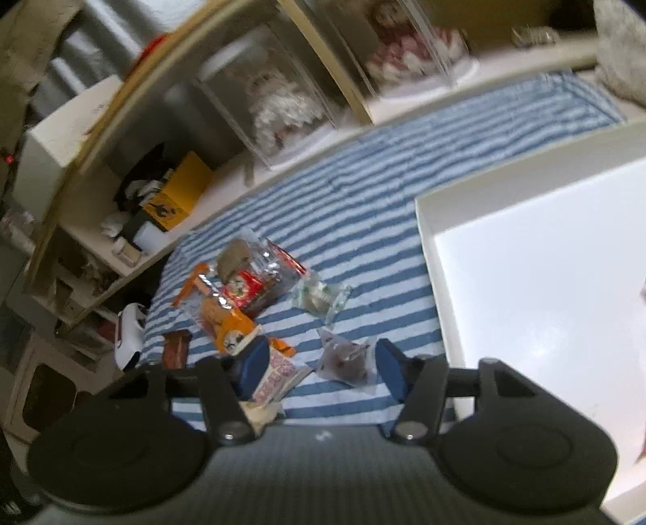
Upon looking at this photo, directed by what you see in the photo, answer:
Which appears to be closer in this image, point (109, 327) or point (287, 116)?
point (287, 116)

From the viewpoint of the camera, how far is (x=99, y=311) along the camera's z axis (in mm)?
852

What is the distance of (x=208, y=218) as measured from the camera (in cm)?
53.7

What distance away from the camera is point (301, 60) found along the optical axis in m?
0.377

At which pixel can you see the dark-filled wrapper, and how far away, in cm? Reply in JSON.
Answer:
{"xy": [345, 358], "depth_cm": 23.1}

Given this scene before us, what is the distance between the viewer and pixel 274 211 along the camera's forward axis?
0.410 metres

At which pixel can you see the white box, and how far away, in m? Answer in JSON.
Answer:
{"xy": [541, 283], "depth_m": 0.184}

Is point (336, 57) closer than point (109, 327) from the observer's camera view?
Yes

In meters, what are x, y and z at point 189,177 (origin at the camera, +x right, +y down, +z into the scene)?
(-0.319, -0.227, 0.638)

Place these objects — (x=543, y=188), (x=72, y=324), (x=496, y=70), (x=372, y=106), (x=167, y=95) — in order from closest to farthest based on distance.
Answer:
(x=543, y=188) → (x=496, y=70) → (x=372, y=106) → (x=167, y=95) → (x=72, y=324)

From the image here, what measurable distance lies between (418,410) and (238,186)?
0.547 m

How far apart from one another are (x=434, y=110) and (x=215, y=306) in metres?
0.378

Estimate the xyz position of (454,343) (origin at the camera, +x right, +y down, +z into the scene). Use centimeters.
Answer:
(8.7, 4.6, 18.2)

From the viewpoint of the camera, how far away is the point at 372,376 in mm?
224

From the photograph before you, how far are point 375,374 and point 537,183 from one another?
214mm

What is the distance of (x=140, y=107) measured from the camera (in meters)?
0.421

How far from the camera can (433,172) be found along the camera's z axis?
294mm

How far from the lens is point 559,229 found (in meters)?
0.191

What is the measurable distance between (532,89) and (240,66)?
43.0 centimetres
